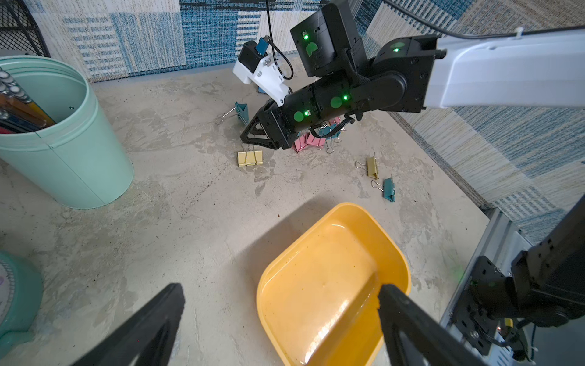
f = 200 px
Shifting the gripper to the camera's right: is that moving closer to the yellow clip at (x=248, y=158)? No
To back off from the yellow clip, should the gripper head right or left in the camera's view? Right
